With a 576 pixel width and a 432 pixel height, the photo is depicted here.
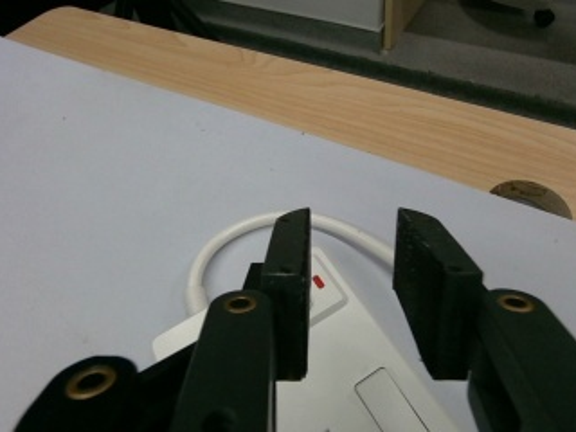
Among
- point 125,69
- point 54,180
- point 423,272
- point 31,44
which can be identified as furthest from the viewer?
point 31,44

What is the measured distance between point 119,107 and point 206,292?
0.186 m

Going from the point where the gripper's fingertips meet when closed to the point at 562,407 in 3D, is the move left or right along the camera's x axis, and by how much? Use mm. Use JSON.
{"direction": "right", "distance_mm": 17}

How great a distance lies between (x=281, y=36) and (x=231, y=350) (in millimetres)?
1627

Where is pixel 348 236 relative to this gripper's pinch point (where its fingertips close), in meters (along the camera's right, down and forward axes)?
(0.014, 0.004, 0.093)

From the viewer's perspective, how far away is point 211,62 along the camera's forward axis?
0.369m

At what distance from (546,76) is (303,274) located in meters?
1.463

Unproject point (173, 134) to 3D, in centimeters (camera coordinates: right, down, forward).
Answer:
(-8.0, -5.8, 28.4)

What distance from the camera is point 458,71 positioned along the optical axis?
4.153 feet

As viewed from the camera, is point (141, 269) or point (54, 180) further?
point (54, 180)

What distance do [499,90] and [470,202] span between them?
3.910 feet

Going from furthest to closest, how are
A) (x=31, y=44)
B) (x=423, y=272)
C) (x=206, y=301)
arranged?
(x=31, y=44) > (x=206, y=301) > (x=423, y=272)

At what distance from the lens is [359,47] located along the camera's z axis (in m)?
1.404

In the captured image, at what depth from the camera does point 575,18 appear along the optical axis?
1340mm

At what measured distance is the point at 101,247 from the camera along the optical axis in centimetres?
23.4

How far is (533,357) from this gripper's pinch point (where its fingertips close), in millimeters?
60

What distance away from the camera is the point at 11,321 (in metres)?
0.214

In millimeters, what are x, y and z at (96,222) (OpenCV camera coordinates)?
(-115, 4, 247)

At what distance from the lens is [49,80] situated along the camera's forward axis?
1.149 ft

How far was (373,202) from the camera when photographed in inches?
8.76

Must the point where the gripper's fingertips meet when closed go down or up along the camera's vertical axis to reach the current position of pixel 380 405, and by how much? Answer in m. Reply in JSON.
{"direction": "down", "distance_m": 0.062}

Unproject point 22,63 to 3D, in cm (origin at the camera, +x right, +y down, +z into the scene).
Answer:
(-23.9, -13.8, 37.3)

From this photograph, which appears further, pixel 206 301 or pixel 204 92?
pixel 204 92

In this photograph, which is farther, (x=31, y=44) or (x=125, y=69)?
(x=31, y=44)

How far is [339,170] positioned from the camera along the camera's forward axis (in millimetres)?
241

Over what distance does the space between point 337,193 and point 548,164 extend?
0.145 metres

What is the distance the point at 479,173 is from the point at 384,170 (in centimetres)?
7.0
